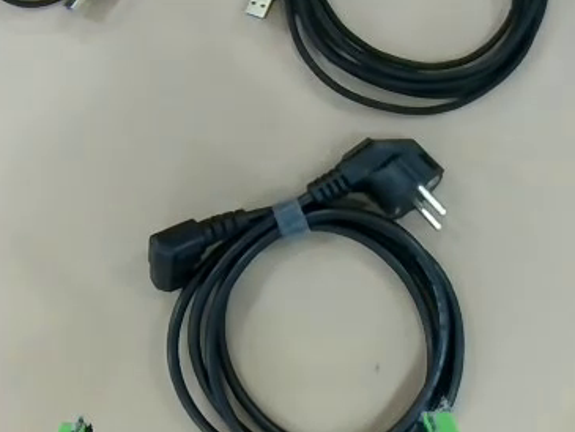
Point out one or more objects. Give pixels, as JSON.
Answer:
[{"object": "grey band", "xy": [289, 216]}, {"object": "power cord", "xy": [307, 341]}]

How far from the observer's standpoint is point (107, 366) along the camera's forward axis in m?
0.303

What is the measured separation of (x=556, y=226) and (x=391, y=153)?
106 mm

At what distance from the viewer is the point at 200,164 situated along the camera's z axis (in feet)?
0.996

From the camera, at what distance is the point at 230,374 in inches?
11.64

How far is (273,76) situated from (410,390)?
18.5 cm

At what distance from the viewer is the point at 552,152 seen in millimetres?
296

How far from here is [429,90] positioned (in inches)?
11.39

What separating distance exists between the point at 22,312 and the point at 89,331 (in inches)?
1.73

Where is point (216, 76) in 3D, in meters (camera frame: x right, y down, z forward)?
(-0.038, -0.077, 0.304)

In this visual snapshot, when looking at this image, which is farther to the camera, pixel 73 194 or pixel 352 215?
pixel 73 194

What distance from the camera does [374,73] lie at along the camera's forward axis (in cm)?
28.9

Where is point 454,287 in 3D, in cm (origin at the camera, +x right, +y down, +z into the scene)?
(9.0, 3.7, 29.6)

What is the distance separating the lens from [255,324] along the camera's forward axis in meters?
0.300

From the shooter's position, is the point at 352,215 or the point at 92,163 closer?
the point at 352,215

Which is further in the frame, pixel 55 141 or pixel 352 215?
pixel 55 141

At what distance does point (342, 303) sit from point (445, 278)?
0.056m

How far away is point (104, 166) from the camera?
306 millimetres
